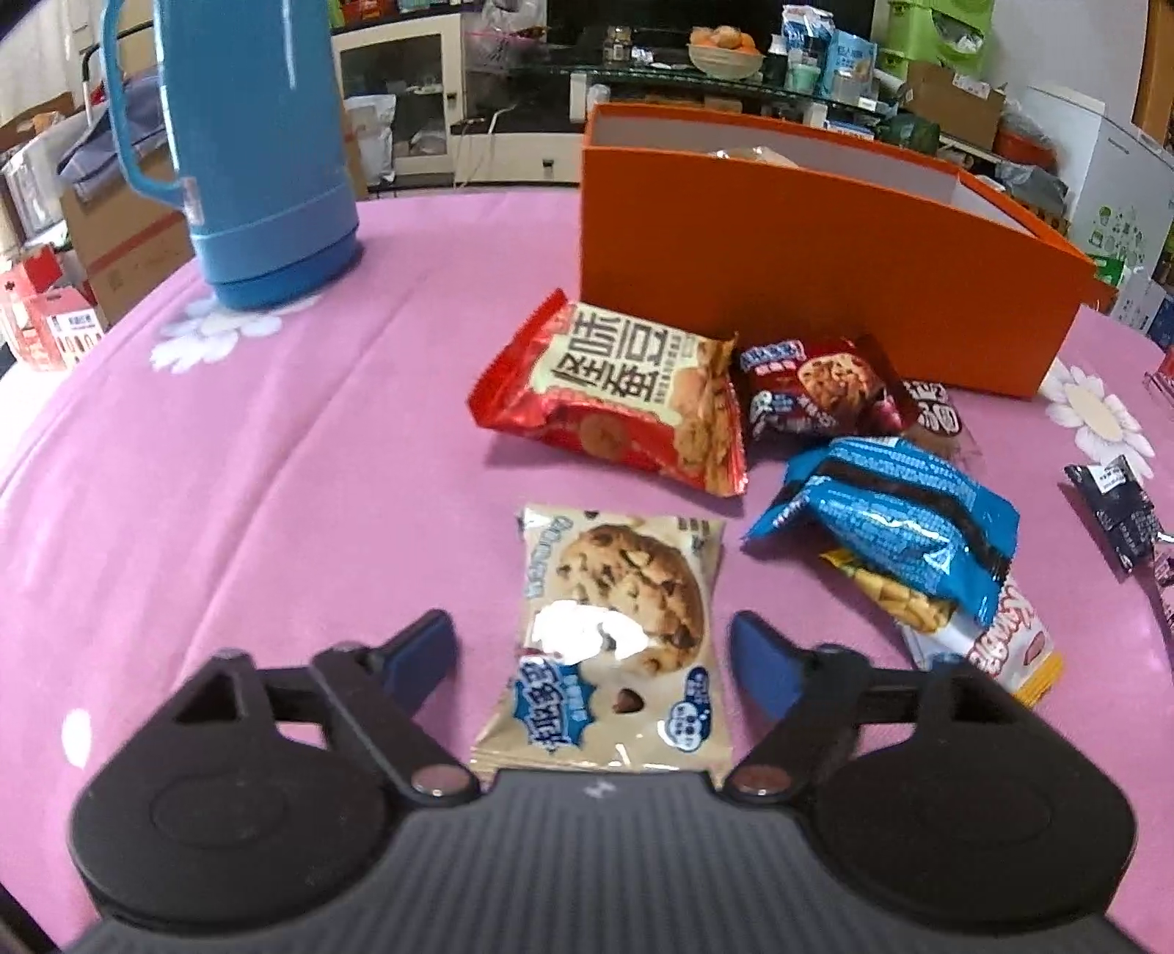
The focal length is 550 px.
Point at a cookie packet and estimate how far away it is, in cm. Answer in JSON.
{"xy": [633, 392], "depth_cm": 19.9}
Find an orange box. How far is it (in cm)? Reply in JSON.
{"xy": [882, 240], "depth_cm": 20.0}
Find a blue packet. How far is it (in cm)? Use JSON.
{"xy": [907, 511], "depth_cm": 14.9}
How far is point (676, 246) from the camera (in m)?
0.214
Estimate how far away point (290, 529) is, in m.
0.183
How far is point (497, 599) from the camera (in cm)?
16.8
